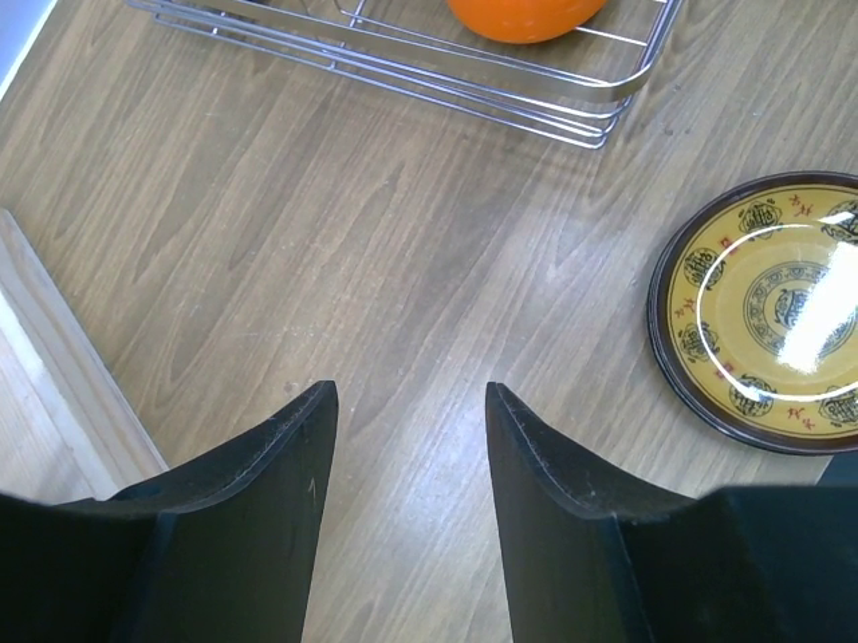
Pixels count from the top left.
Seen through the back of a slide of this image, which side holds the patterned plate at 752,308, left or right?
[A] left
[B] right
A
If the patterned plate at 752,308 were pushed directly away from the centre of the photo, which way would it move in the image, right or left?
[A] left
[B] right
B
